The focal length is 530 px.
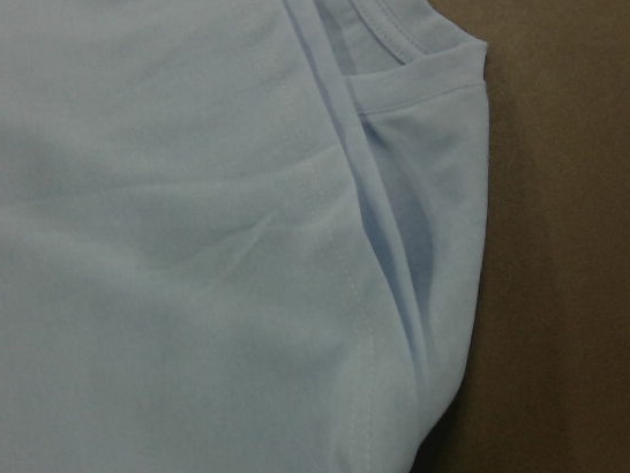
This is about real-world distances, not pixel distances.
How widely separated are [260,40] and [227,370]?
13.8cm

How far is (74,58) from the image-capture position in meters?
0.254

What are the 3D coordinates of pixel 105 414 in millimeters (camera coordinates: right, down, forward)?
(-78, 67, 201)

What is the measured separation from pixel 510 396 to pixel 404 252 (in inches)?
2.31

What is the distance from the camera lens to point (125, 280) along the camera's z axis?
21.4 centimetres

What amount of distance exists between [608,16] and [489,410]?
0.150 metres

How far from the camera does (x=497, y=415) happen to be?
0.169m

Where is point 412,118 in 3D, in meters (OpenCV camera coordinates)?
(0.037, -0.045, 0.204)

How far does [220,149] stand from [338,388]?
0.349ft

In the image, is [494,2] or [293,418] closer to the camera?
[293,418]

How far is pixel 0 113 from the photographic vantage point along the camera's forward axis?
0.256 metres

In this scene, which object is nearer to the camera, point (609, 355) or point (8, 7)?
point (609, 355)

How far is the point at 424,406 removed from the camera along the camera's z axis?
0.173 m

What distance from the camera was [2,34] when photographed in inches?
10.65

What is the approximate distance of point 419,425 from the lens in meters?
0.171

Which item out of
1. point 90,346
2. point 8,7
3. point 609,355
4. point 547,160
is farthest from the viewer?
point 8,7

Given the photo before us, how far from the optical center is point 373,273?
19.0cm

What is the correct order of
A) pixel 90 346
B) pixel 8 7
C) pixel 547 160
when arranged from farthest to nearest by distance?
1. pixel 8 7
2. pixel 90 346
3. pixel 547 160

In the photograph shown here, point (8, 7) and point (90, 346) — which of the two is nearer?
point (90, 346)

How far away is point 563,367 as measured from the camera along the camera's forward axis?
0.552 feet

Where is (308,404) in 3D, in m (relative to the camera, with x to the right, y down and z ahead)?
(-0.002, 0.058, 0.184)

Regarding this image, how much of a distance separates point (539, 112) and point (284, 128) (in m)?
0.097

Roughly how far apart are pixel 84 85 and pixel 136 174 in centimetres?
5.7
